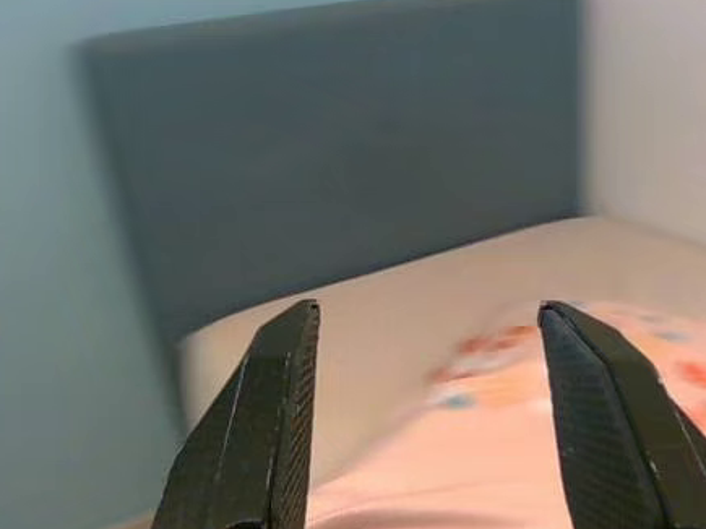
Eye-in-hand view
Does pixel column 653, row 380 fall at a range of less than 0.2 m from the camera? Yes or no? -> yes
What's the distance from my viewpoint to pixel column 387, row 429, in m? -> 0.552 m
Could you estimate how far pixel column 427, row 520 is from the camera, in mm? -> 436 mm
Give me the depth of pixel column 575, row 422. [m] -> 0.096 m
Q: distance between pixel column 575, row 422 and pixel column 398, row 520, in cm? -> 37.2 cm
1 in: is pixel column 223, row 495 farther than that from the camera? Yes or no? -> yes
